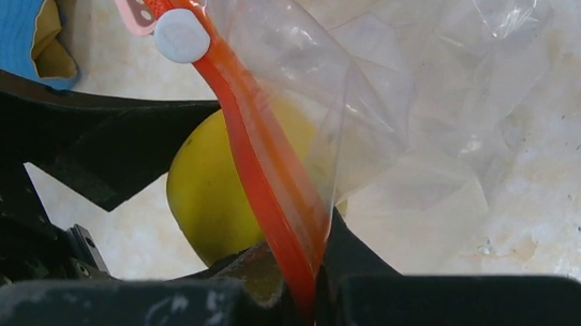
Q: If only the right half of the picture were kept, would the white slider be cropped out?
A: Yes.
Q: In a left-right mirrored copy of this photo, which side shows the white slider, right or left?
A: Right.
